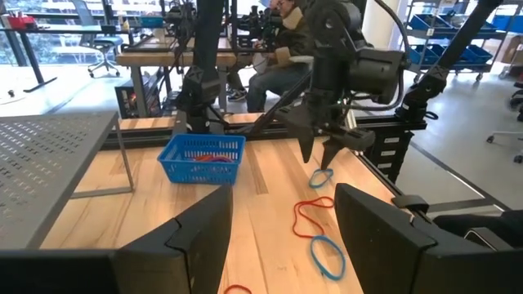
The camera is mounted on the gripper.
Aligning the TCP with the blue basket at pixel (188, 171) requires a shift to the left.
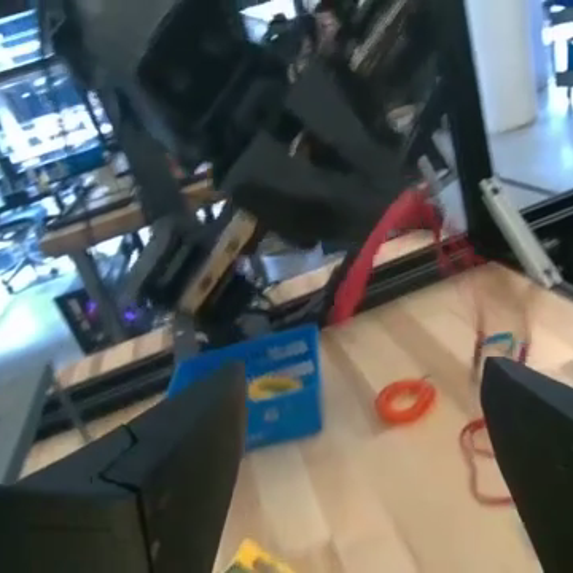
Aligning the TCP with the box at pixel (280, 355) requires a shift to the left.
